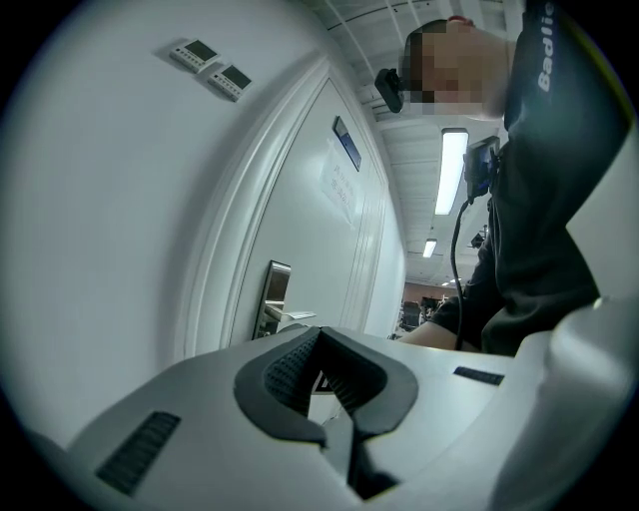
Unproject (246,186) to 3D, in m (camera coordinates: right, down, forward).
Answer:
(-0.146, -0.137, 0.269)

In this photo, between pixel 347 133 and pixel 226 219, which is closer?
pixel 226 219

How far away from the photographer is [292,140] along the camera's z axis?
366mm

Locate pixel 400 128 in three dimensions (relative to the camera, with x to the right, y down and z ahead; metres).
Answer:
(0.737, -1.145, 1.027)

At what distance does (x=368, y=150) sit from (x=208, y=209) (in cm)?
103.9

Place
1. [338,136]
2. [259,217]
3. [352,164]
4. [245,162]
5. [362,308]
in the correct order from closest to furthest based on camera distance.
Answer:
[245,162]
[259,217]
[338,136]
[352,164]
[362,308]

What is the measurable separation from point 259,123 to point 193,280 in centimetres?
35.3

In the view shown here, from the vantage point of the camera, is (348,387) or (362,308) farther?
(362,308)

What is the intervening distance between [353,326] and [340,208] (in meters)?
0.759

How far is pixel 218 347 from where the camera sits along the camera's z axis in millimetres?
253

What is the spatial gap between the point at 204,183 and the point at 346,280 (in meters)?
0.695

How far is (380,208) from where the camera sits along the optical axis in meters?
1.155

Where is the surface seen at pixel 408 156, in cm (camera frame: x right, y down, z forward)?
(94.7, -104.4, 129.3)

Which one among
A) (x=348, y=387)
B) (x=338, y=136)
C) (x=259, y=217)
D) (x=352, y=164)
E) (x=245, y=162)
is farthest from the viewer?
(x=352, y=164)

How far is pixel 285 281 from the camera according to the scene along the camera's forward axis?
0.401 m

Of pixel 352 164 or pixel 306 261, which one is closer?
pixel 306 261

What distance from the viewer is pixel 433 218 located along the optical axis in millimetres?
2203

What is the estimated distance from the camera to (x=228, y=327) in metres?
0.280

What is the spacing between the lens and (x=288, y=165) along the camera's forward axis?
37.3 cm

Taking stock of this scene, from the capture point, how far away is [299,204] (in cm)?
42.8

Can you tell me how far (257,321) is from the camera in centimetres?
34.5

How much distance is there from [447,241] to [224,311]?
4.013 m

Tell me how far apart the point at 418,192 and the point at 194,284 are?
7.840 ft
